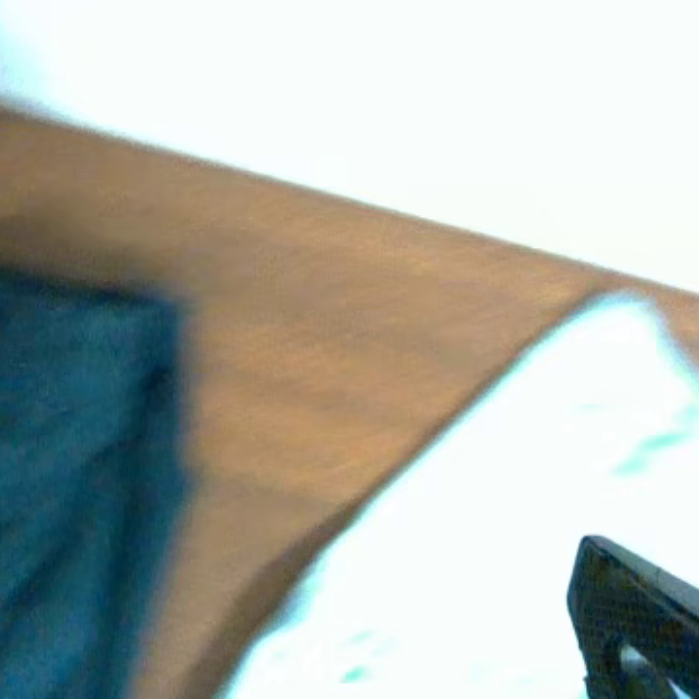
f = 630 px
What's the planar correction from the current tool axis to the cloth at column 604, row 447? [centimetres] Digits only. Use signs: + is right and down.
[15.7, 10.7]
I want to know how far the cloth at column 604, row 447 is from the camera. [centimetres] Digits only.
31.0
